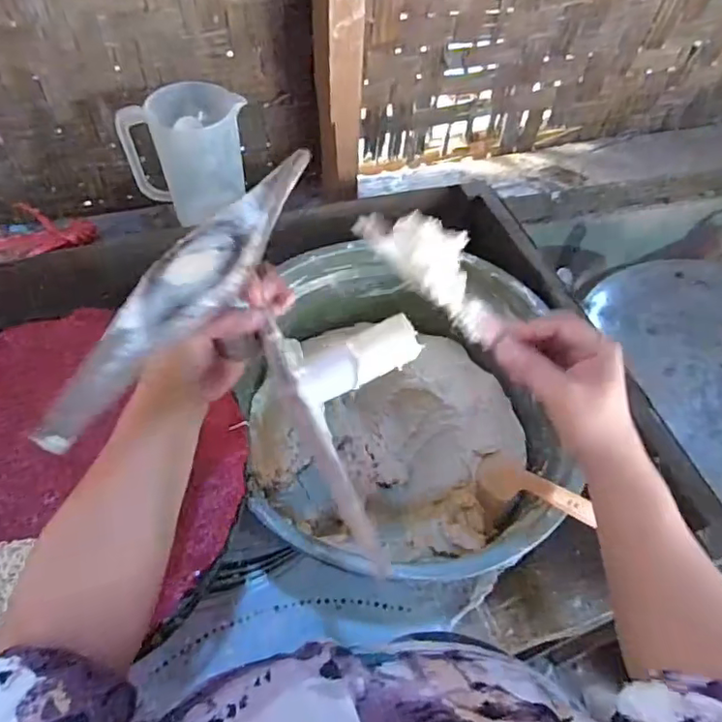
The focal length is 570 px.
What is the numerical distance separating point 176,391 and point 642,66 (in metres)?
0.958

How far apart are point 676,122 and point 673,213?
16.7 cm

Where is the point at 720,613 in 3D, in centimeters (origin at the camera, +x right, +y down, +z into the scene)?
(23.3, 16.3, 36.8)

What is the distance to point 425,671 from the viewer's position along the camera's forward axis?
0.344m

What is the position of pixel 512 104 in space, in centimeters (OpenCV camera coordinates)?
(24.8, -42.1, 93.0)

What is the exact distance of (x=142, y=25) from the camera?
654 mm

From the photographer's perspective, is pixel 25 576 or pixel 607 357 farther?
pixel 607 357

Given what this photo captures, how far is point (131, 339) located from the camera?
33.6 cm

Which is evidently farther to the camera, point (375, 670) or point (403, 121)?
point (403, 121)

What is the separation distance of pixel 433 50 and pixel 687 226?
62.2 centimetres

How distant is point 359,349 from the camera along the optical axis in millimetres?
380

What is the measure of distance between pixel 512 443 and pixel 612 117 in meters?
0.687

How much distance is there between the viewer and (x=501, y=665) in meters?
0.356

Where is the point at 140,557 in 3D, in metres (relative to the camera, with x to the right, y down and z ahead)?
(-0.149, 0.133, 0.384)

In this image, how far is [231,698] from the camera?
32.5 centimetres

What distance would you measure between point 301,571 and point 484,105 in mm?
753

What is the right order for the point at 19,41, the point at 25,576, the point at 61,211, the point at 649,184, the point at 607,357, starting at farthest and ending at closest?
the point at 649,184, the point at 61,211, the point at 19,41, the point at 607,357, the point at 25,576

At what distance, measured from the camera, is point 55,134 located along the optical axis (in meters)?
0.737

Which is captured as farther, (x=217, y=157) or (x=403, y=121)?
(x=403, y=121)

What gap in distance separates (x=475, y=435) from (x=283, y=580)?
0.920ft

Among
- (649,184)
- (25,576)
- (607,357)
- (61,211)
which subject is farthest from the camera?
(649,184)

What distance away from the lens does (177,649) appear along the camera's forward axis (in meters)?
0.610

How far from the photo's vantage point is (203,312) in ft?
1.115
